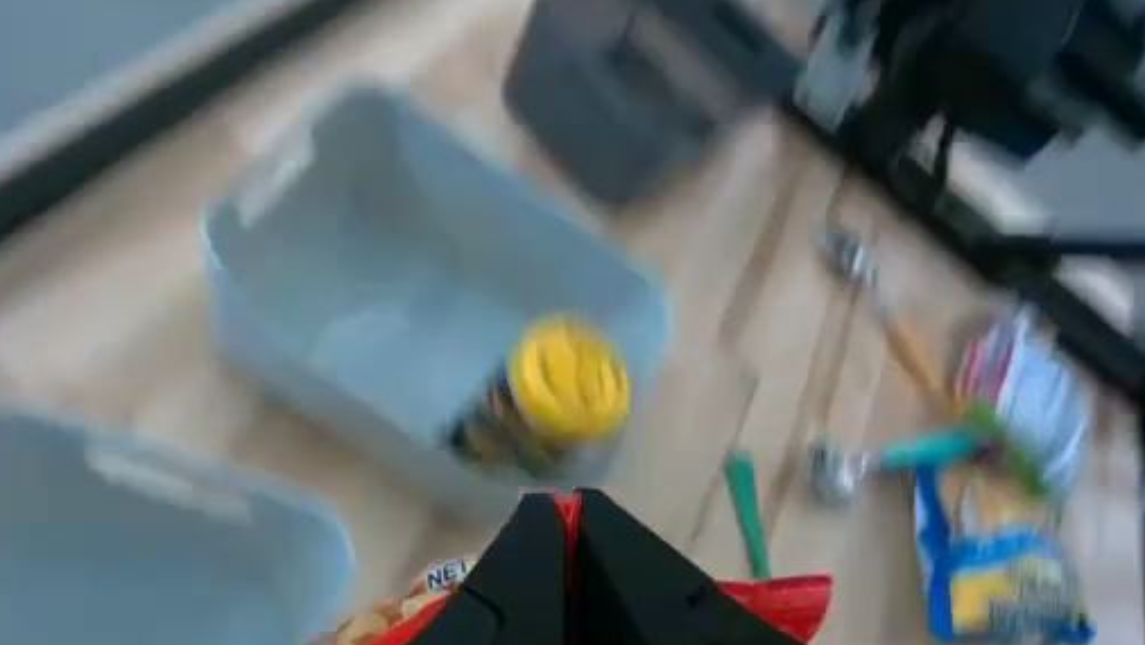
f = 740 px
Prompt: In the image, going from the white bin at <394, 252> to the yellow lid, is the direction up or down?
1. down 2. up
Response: 1

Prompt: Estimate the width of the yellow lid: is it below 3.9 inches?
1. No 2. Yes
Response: 2

